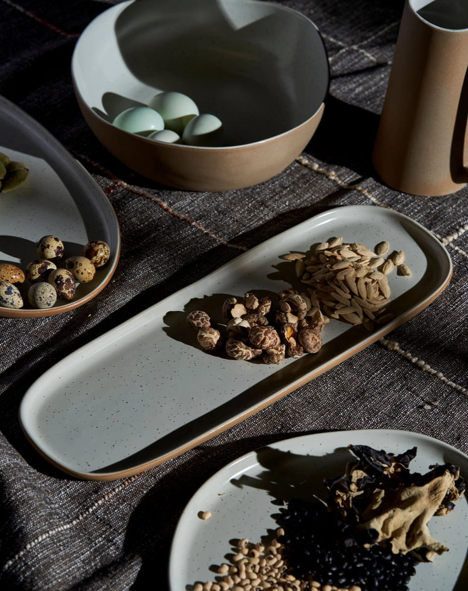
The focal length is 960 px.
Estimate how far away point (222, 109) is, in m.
0.96
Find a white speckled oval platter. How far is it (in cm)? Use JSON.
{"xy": [191, 383], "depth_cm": 76.5}
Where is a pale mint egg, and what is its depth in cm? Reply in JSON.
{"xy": [174, 109], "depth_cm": 90.4}
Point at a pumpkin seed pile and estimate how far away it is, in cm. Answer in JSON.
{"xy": [350, 279], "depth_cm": 80.2}
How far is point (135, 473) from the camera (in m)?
0.72
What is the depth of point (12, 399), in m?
0.77
